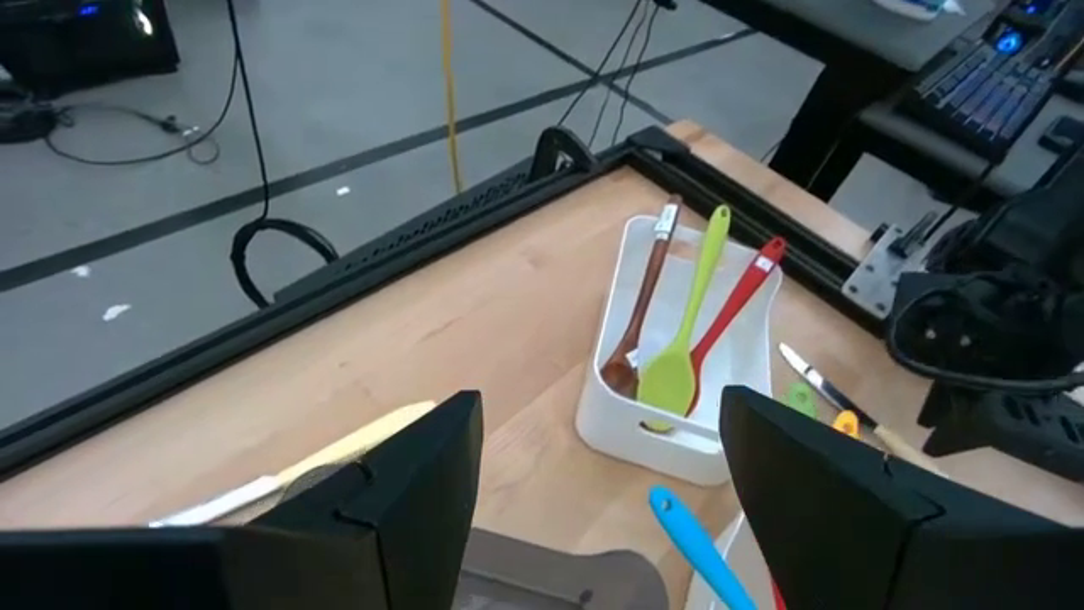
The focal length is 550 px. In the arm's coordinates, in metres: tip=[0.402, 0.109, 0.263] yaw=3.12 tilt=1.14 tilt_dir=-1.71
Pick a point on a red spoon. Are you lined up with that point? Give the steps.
Red spoon: pixel (730, 309)
Going straight down, the gripper lands: below the picture
Gap right in the picture ~ 0.191 m
Gap up in the picture ~ 0.248 m
Picture right, in the arm's axes = (cos(yaw), sin(yaw)) = (cos(3.12), sin(3.12)) = (-1.000, 0.022)
Picture up, in the arm's axes = (-sin(yaw), cos(yaw)) = (-0.022, -1.000)
Move = gap right * picture right + gap up * picture up = 0.191 * (-1.000, 0.022) + 0.248 * (-0.022, -1.000) = (-0.196, -0.244) m
Goal = tip + move = (0.402, 0.109) + (-0.196, -0.244) = (0.206, -0.135) m
Length of the move = sqrt((-0.196)**2 + (-0.244)**2) = 0.313 m
Lined up (within 0.02 m)? 0.313 >= 0.02, so no
